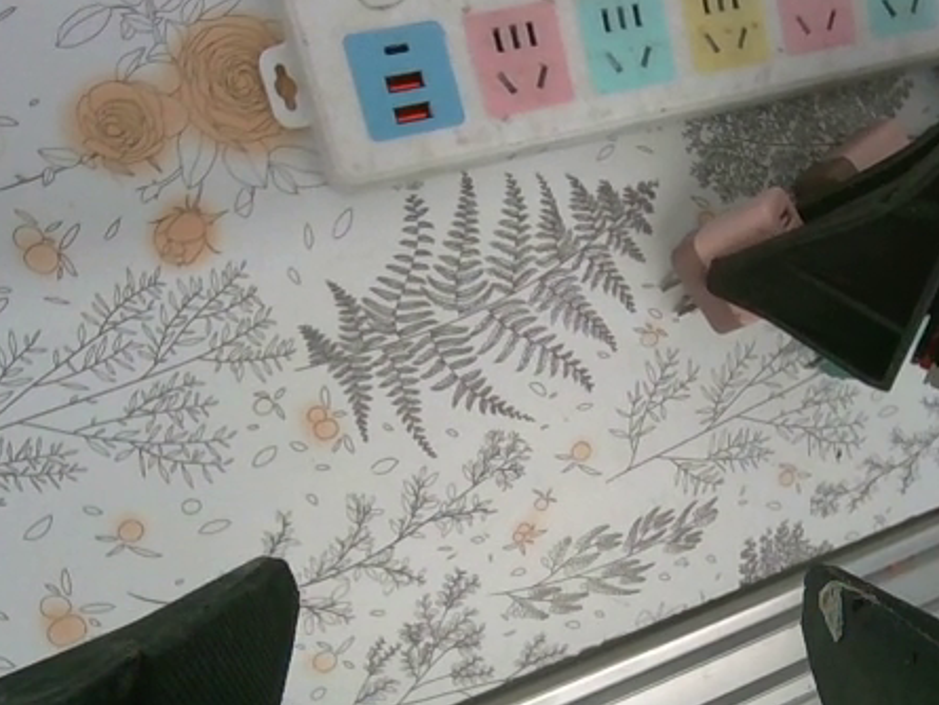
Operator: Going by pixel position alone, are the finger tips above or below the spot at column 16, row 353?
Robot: below
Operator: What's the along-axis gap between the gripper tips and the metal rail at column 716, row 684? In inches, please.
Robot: 3.9 inches
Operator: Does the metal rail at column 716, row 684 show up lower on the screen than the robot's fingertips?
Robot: yes
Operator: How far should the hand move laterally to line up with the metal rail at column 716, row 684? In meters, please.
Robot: 0.084 meters to the right
